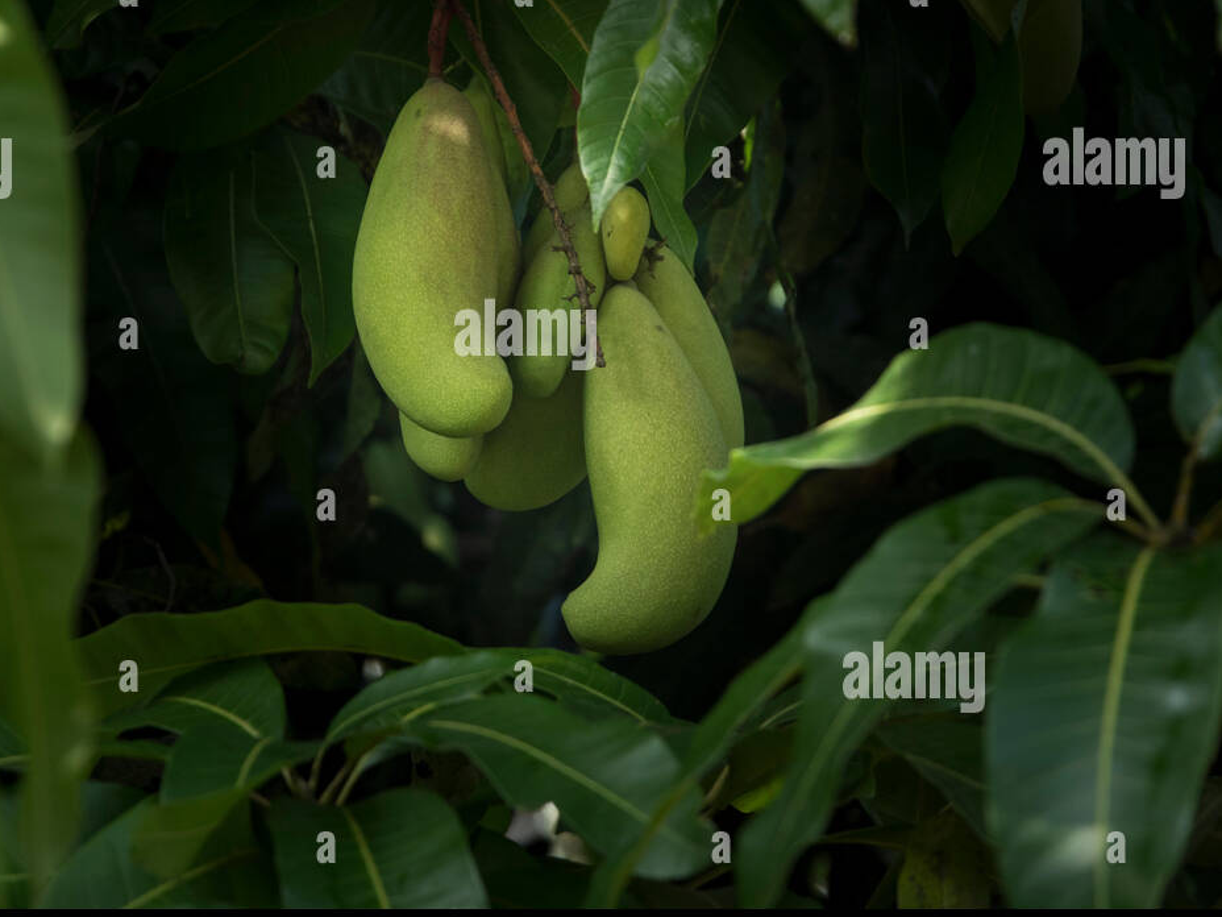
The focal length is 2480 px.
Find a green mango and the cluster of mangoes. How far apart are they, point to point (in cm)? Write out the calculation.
Green mango: pixel (435, 264), depth ≈ 94.3 cm
Cluster of mangoes: pixel (543, 393), depth ≈ 98.2 cm
Offset in the image plane ≈ 6.4 cm
Depth offset = 98.2 - 94.3 = 3.9 cm
Total distance = √(offset in the image plane² + depth offset²) = √(6.4² + 3.9²) = 7.5 cm
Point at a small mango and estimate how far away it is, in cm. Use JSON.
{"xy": [647, 486], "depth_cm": 92.6}
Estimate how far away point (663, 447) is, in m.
0.93
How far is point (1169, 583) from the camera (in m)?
0.74
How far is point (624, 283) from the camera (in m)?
0.99
